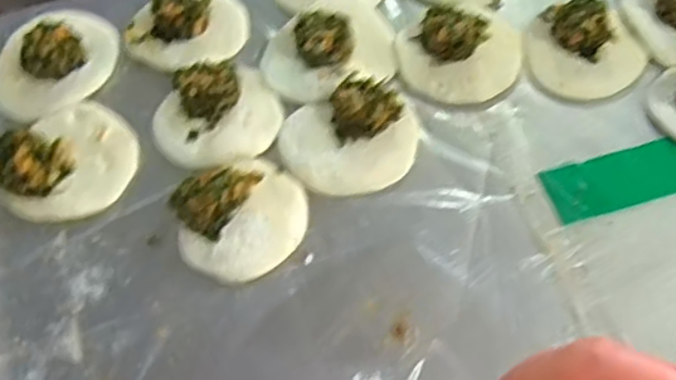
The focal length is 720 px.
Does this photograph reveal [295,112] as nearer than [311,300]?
No

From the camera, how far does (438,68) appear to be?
0.545m

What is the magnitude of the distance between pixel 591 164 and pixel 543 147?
0.036m

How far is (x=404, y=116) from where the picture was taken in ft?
1.726

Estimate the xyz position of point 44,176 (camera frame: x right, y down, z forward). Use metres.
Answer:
(-0.202, -0.010, 0.526)

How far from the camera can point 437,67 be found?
1.789 feet

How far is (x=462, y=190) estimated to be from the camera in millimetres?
493

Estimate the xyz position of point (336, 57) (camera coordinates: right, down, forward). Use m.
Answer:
(0.000, -0.101, 0.548)

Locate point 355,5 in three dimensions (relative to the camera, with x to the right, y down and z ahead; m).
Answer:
(0.015, -0.148, 0.578)

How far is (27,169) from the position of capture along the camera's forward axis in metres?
0.517

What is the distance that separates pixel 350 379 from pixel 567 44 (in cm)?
29.6

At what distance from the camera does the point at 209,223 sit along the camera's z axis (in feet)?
1.593

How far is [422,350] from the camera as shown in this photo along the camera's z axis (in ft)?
1.464

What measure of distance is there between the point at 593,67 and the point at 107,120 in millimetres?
365

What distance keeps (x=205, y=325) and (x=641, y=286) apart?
280 mm

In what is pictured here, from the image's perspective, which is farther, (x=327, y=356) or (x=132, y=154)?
(x=132, y=154)

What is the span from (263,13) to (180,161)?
14.7 centimetres

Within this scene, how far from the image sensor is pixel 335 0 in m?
0.579

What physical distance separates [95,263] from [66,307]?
33 millimetres

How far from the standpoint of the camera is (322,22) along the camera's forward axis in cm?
54.9
